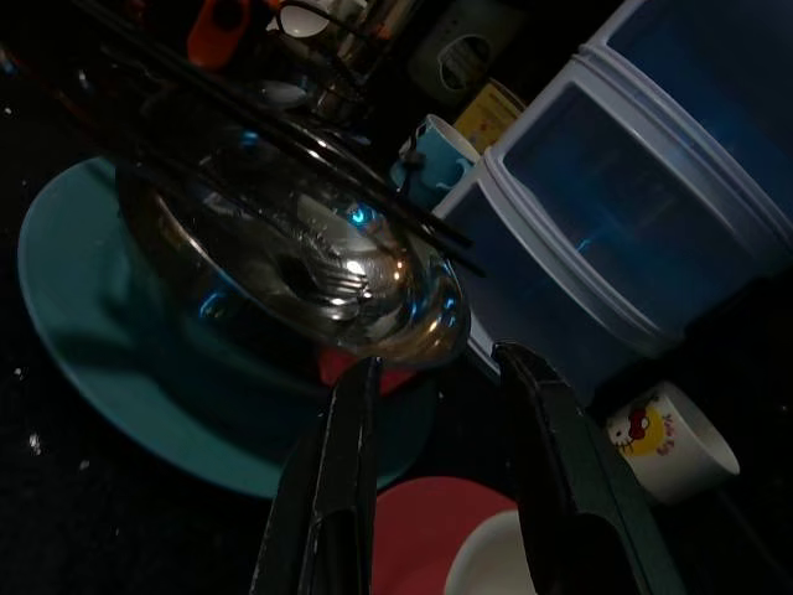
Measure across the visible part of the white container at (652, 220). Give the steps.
Real size ≈ 21.3 cm
Endpoints: (533, 101), (728, 297)
Size in the image = √((728 − 533)² + (297 − 101)²) = 276 px
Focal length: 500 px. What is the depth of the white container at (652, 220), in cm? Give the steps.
Distance = focal length × real size / size in the image = 500 × 21.3 / 276 = 38.6 cm
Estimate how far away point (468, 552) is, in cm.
16.2
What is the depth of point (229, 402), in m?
0.215
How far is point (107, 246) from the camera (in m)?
0.224
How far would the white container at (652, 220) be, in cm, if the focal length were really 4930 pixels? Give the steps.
Distance = focal length × real size / size in the image = 4930 × 21.3 / 276 = 380.5 cm
